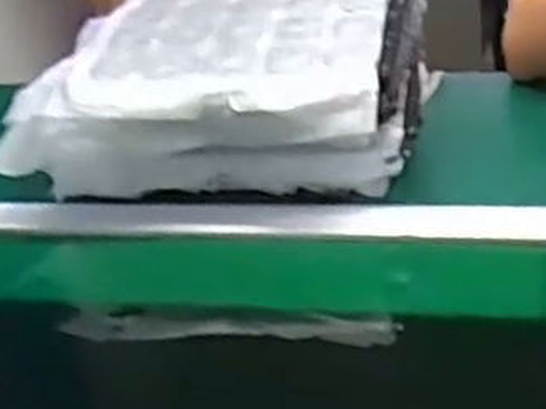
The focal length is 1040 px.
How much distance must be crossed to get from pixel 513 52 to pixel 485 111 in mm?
62

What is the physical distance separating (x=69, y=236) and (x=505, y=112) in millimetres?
412

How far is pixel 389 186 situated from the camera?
0.832m

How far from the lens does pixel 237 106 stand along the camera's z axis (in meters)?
0.772

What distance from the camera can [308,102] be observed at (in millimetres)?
755

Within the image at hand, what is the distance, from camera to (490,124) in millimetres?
939

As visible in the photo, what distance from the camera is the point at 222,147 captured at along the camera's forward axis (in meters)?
0.788

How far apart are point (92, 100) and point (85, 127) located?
0.021 metres

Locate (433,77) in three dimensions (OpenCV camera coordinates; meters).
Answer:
(0.157, -0.125, 1.014)

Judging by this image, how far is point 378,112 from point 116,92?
0.202 metres

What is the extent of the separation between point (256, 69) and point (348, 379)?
1056mm

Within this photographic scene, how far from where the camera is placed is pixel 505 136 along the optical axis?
0.919 metres

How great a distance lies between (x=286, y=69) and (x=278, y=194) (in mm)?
103

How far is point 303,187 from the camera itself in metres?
0.817

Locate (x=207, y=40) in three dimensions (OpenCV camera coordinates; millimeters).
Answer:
(-52, -131, 826)

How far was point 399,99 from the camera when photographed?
785 mm

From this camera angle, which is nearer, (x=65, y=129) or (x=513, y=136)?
(x=65, y=129)

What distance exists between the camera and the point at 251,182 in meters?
0.814

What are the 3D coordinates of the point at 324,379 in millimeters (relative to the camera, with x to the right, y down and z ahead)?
(88, 299, 1771)
